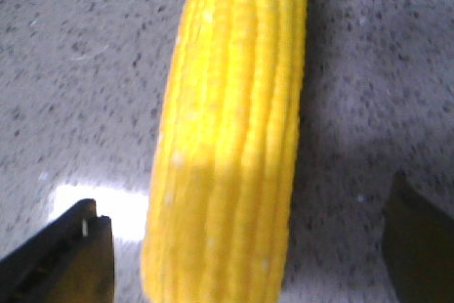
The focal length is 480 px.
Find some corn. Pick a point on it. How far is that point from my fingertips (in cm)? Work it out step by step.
Where the fingertips would meet: pixel (248, 230), depth: about 11.7 cm
Corn: pixel (214, 248), depth: about 15.6 cm
Ahead = object depth - fingertip depth = 15.6 - 11.7 = 3.9 cm
Right of the fingertips: about -1.0 cm
Down from the fingertips: about 1.7 cm
Straight-line distance = sqrt(ahead^2 + right^2 + down^2) = sqrt(3.9^2 + (-1.0)^2 + 1.7^2) = 4.4 cm
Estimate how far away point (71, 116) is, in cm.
21.5
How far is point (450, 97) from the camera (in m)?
0.20
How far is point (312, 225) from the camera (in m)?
0.20
